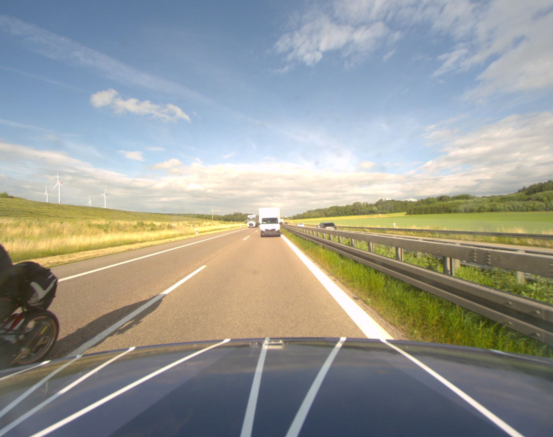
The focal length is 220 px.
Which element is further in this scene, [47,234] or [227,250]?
[47,234]

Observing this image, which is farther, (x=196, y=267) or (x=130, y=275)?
(x=196, y=267)

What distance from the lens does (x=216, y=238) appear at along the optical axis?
23.1 metres

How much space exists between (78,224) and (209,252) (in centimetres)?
3397

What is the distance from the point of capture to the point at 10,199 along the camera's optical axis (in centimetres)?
5643

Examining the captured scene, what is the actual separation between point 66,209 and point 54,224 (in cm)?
3531

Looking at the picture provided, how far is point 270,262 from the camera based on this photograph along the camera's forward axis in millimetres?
9199

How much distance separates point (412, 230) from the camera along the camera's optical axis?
85.0 feet

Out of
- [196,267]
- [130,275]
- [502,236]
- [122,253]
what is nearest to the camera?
[130,275]

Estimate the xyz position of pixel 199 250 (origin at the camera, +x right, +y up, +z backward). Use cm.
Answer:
(-491, -199, -1387)

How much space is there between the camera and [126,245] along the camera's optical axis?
61.1 ft

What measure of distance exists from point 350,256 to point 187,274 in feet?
17.1

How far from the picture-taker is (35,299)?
2241mm

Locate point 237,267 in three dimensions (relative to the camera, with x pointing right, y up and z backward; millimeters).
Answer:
(-1511, -1833, -8387)

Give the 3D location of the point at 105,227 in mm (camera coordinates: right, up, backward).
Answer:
(-27656, -1398, -35012)

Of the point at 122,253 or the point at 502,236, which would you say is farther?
the point at 502,236

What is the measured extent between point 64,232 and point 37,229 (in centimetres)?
385

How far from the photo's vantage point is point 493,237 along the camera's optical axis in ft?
60.2

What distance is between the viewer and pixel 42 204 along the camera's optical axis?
5673cm

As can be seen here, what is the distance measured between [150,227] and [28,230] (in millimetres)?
21120

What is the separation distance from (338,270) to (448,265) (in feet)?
12.1

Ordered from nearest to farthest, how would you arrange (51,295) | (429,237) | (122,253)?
1. (51,295)
2. (122,253)
3. (429,237)

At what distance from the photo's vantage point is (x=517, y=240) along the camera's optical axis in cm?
1536
